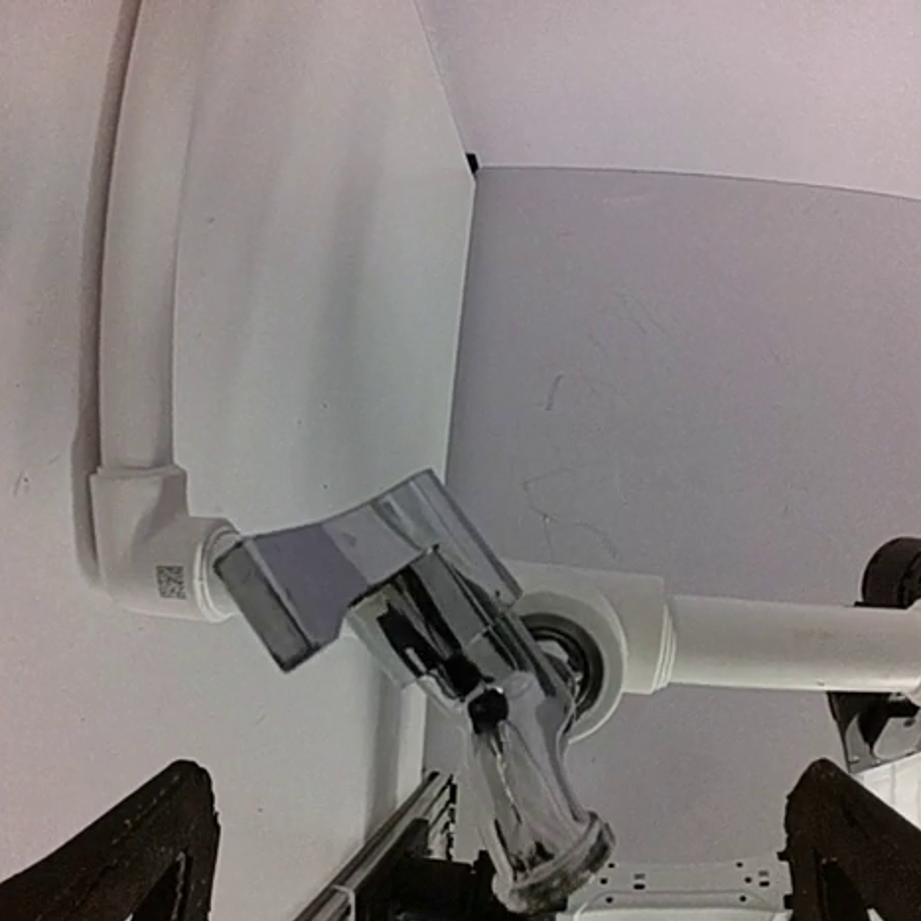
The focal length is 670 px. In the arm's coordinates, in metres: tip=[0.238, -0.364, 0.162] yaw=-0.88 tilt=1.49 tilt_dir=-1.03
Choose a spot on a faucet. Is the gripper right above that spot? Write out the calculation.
Faucet: pixel (399, 572)
Going straight down, the gripper lands at: (509, 801)
Gap right in the picture ≈ 0.025 m (measured in the arm's xy plane; from this camera angle, the point appears left of the landing spot)
Gap up in the picture ≈ 0.024 m
Picture right, in the arm's axes = (cos(yaw), sin(yaw)) = (cos(-0.88), sin(-0.88)) = (0.637, -0.771)
Picture up, in the arm's axes = (-sin(yaw), cos(yaw)) = (0.771, 0.637)
Move = gap right * picture right + gap up * picture up = 0.025 * (0.637, -0.771) + 0.024 * (0.771, 0.637) = (0.034, -0.004) m
Goal = tip + move = (0.238, -0.364) + (0.034, -0.004) = (0.272, -0.368) m
Distance to move = sqrt(0.034^2 + (-0.004)^2) = 0.034 m
Lined up (within 0.02 m)? 0.034 >= 0.02, so no
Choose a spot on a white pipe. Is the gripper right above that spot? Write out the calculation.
White pipe: pixel (768, 645)
Going straight down, the gripper lands at: (509, 801)
Gap right in the picture ≈ 0.070 m
Gap up in the picture ≈ -0.042 m (measured in the arm's xy plane; from this camera angle, the point appears above the landing spot)
Picture right, in the arm's axes = (cos(yaw), sin(yaw)) = (cos(-0.88), sin(-0.88)) = (0.637, -0.771)
Picture up, in the arm's axes = (-sin(yaw), cos(yaw)) = (0.771, 0.637)
Move = gap right * picture right + gap up * picture up = 0.070 * (0.637, -0.771) + (-0.042) * (0.771, 0.637) = (0.012, -0.081) m
Goal = tip + move = (0.238, -0.364) + (0.012, -0.081) = (0.250, -0.445) m
Distance to move = sqrt(0.012^2 + (-0.081)^2) = 0.082 m
Lined up (within 0.02 m)? 0.082 >= 0.02, so no
